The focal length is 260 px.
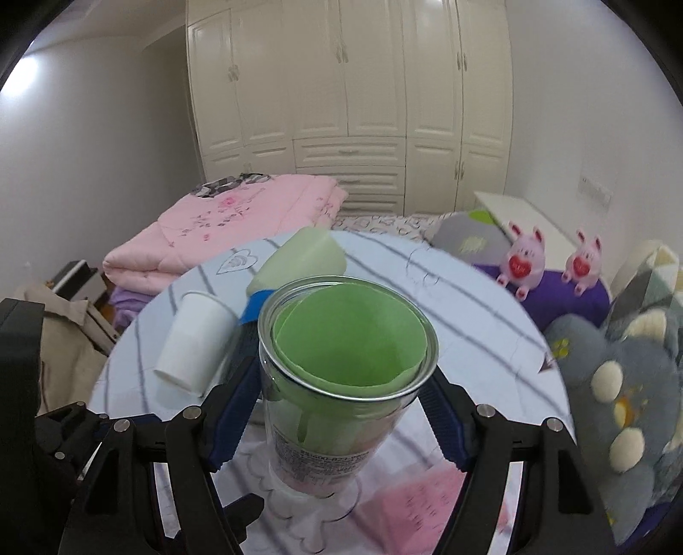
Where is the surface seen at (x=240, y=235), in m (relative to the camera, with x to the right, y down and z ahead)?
(-0.322, -0.193, 0.836)

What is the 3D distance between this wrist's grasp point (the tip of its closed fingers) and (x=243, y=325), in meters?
0.119

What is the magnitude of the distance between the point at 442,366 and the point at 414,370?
0.163m

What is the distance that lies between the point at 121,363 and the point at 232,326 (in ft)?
0.584

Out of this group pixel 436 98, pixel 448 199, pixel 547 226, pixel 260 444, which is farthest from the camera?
pixel 448 199

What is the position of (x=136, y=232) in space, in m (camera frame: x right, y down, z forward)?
(-2.072, -0.625, 2.106)

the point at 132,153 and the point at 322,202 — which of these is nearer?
the point at 322,202

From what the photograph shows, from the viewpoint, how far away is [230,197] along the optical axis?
113.9cm

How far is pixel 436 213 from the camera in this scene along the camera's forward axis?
1818 mm

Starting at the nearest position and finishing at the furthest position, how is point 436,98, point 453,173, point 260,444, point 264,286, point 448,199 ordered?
1. point 260,444
2. point 264,286
3. point 436,98
4. point 453,173
5. point 448,199

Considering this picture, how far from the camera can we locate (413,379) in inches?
3.35

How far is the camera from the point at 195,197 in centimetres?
123.5

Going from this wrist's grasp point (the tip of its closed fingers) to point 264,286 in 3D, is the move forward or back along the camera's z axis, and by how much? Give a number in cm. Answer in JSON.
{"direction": "forward", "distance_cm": 12.7}

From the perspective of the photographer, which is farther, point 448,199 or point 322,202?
point 448,199

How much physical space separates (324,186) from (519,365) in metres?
1.259

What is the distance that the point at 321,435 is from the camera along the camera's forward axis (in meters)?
0.087

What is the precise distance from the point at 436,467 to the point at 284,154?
6.429ft

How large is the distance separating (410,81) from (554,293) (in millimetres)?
1563

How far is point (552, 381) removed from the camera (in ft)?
0.626

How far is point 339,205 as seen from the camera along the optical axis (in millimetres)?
1311

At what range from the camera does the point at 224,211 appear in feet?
3.363

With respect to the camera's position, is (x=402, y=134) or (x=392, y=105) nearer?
(x=392, y=105)

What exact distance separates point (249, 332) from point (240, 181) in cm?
133.6

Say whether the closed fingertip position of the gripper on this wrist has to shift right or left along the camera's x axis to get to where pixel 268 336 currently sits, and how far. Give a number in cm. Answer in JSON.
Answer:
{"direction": "left", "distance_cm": 2.6}

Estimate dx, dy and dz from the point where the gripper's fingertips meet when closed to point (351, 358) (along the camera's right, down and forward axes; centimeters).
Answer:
(0.5, -0.9, -2.1)

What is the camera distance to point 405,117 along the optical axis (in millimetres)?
1419

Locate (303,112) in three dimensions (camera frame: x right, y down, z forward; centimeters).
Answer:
(-22.5, -122.6, 148.1)
